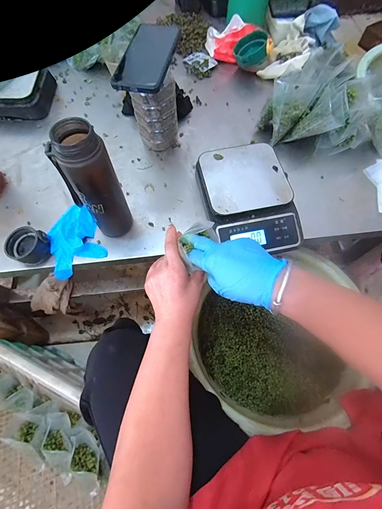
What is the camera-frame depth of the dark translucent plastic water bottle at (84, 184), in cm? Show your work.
Opposite edges: (59, 120), (127, 233)
True span parallel to the image plane ≈ 20.2 cm
Apparent span = √((127 − 59)² + (233 − 120)²) = 132 px
Focal length ≈ 260 px
Depth = focal length × true span ÷ apparent span = 260 × 20.2 ÷ 132 = 39.8 cm
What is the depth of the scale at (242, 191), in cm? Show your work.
Opposite edges: (245, 145), (270, 252)
True span parallel to the image plane ≈ 20.2 cm
Apparent span = √((270 − 245)² + (252 − 145)²) = 110 px
Depth = focal length × true span ÷ apparent span = 260 × 20.2 ÷ 110 = 47.7 cm
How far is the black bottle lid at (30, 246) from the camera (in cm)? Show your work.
Opposite edges: (3, 245), (50, 245)
True span parallel to the image plane ≈ 8.0 cm
Apparent span = 50 − 3 = 47 px
Depth = focal length × true span ÷ apparent span = 260 × 8.0 ÷ 47 = 44.3 cm
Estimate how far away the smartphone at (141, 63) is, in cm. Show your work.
Opposite edges: (159, 24), (132, 92)
True span parallel to the image plane ≈ 11.7 cm
Apparent span = √((159 − 132)² + (92 − 24)²) = 73 px
Depth = focal length × true span ÷ apparent span = 260 × 11.7 ÷ 73 = 41.7 cm
